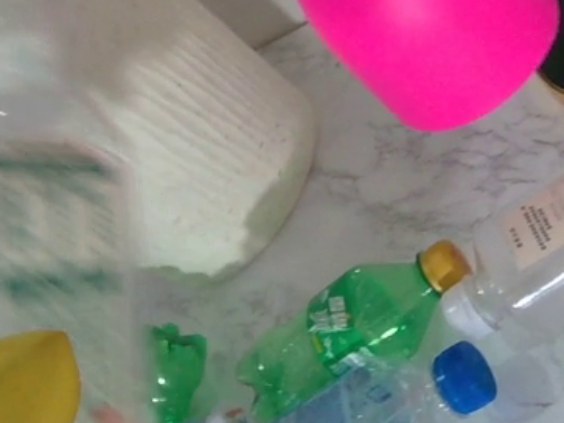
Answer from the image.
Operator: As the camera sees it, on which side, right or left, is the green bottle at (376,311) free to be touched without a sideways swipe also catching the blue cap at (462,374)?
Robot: Left
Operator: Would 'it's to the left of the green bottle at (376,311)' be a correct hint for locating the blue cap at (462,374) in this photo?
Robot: No
